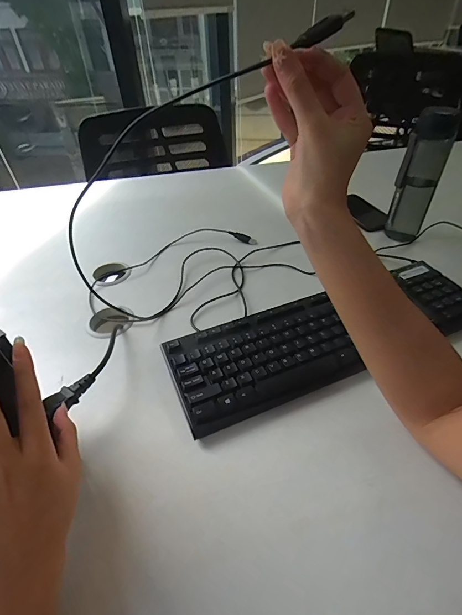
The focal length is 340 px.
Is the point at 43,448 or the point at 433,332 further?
the point at 433,332

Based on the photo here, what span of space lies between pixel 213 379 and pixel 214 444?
0.071 meters

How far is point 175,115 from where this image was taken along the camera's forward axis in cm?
104.0

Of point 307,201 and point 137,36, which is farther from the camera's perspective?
point 137,36

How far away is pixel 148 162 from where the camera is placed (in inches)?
44.39

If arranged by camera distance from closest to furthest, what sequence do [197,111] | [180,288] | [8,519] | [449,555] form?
1. [8,519]
2. [449,555]
3. [180,288]
4. [197,111]

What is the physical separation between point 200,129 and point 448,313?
0.896 meters

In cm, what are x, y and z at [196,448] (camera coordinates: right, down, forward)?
(-3.6, 14.8, 34.7)

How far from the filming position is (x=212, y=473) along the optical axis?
0.327 m

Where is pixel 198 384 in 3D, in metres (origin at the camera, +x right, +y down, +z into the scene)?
(-0.036, 0.088, 0.381)

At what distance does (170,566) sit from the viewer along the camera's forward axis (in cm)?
27.1

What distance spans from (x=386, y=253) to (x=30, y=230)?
28.99 inches

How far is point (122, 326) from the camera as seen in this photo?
49.2cm

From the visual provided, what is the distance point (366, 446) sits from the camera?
1.123ft

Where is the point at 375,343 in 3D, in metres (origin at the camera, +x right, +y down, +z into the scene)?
(0.133, 0.033, 0.303)

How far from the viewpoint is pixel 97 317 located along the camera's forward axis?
0.505 meters

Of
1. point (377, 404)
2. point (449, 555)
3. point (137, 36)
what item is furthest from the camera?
point (137, 36)

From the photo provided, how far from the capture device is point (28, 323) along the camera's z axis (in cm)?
51.5

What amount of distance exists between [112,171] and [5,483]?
3.595 ft

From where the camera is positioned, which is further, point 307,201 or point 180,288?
point 180,288

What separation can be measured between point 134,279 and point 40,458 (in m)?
0.381

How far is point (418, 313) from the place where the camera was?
29.3 cm

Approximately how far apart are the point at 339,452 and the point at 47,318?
452mm
